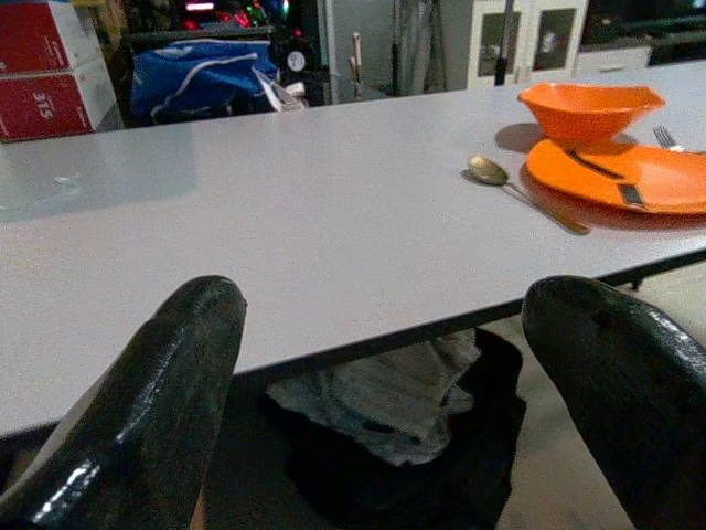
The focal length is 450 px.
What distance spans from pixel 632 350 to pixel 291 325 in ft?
0.85

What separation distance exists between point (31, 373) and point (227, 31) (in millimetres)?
951

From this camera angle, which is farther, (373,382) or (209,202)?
(373,382)

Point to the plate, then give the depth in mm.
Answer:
[618,177], 491 mm

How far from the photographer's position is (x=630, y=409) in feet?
0.23

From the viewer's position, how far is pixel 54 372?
28.3cm

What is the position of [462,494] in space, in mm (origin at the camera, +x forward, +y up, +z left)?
(809, -425, -199)

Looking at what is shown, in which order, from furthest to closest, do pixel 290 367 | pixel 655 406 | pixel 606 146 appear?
1. pixel 606 146
2. pixel 290 367
3. pixel 655 406

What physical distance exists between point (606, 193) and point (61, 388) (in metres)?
0.49

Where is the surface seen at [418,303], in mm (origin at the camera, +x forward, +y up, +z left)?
(327, -32, -48)

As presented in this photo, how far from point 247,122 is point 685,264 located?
0.67 meters

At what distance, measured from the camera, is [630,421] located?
0.07 meters

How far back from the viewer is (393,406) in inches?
32.03

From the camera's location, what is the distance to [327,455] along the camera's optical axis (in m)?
0.83

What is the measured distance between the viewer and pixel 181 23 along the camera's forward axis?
3.710ft

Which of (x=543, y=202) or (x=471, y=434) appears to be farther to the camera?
(x=471, y=434)

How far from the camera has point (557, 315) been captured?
0.288ft

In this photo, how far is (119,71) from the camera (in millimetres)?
980
